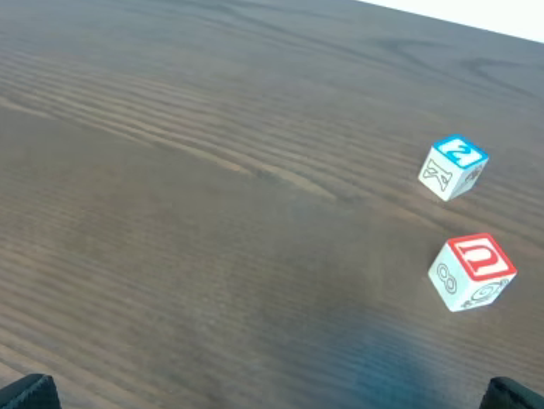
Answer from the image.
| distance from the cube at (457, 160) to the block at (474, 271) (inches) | 3.8 |
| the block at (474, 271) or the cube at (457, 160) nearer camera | block |
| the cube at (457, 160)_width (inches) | 1.5 |
